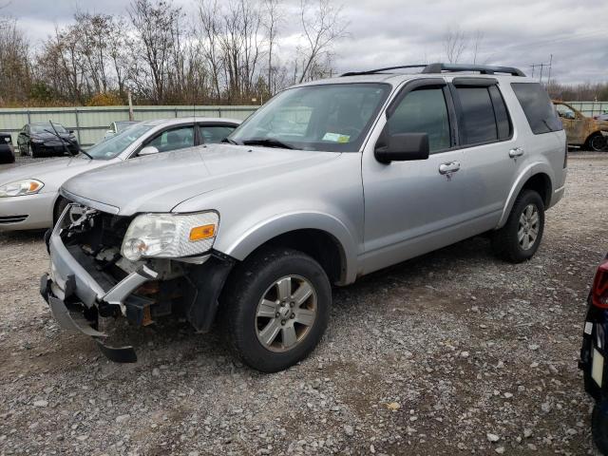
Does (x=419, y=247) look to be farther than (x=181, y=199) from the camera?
Yes

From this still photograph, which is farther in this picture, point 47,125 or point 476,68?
point 47,125

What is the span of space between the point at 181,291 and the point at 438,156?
222 cm

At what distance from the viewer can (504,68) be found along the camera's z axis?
493 cm

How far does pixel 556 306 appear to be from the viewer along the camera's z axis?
3.94 metres

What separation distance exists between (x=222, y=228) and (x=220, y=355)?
105cm

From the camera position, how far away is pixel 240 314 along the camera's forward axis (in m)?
2.68

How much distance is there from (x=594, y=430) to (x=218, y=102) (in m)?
26.5

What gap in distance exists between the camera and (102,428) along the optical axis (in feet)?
8.30

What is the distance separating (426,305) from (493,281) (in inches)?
35.6

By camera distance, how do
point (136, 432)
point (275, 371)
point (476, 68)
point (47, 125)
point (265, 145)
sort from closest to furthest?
point (136, 432)
point (275, 371)
point (265, 145)
point (476, 68)
point (47, 125)

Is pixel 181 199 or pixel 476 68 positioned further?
pixel 476 68

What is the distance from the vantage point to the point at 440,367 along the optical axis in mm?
3064

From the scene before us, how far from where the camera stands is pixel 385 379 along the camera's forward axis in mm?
2945

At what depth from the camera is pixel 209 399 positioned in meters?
2.77

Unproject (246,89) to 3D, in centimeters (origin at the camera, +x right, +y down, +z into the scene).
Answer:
(-326, -784, 2772)

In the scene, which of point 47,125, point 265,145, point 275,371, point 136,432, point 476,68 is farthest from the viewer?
point 47,125

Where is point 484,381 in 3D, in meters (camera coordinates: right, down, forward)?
(1.07, 0.92, 2.91)

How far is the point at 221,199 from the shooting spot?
8.61ft

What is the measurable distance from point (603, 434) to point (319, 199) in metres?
1.83

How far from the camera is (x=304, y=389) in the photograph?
285 cm

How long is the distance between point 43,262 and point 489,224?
453 centimetres

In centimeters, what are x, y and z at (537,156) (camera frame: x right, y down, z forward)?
(227, -70, 475)
